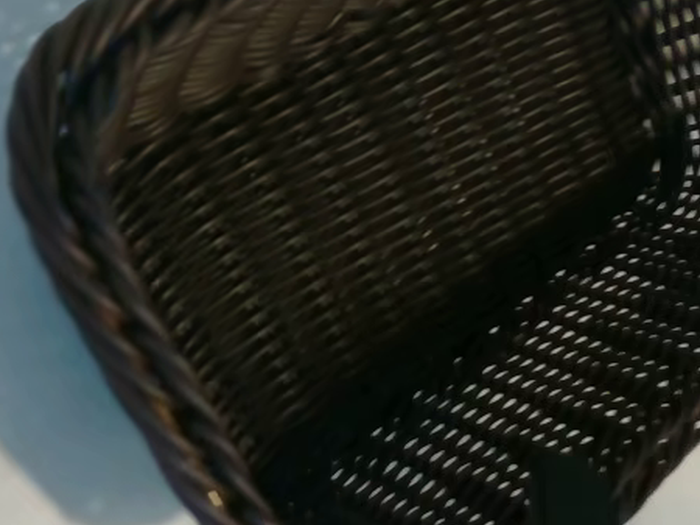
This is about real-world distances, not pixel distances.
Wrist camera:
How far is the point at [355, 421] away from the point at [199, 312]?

Roughly 6.9 cm.

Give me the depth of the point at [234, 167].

Depth: 24.1 cm.

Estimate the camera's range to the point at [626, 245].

The depth is 30.8 cm.

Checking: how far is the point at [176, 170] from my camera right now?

23.2 cm or so.

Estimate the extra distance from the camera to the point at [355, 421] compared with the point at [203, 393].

The point at [355, 421] sits 10.1 cm further back.

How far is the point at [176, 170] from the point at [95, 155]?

About 6.7 cm.

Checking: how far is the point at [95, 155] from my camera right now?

Estimated at 16.5 cm.

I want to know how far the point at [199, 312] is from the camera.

24.4 cm or so.

